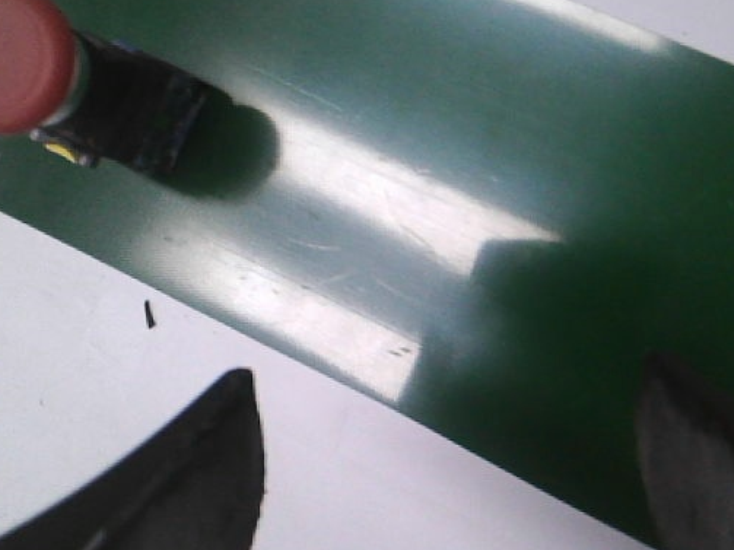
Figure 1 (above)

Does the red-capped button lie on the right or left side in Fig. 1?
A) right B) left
B
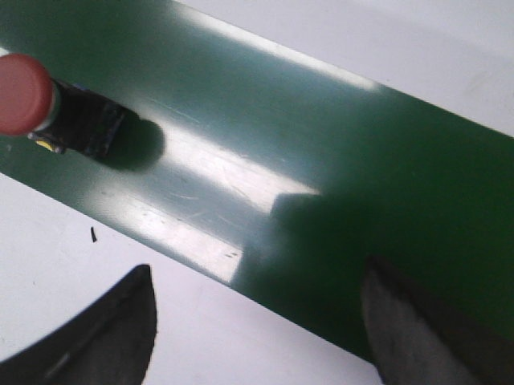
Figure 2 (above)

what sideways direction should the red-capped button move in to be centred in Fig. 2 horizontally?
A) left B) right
B
